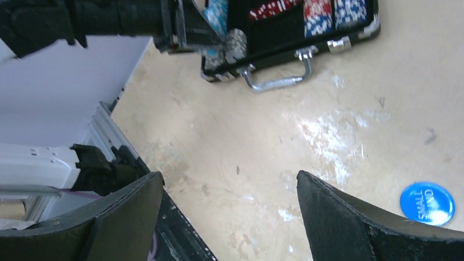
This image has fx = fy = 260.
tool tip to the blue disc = 10.6 in.
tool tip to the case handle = 11.9 in.
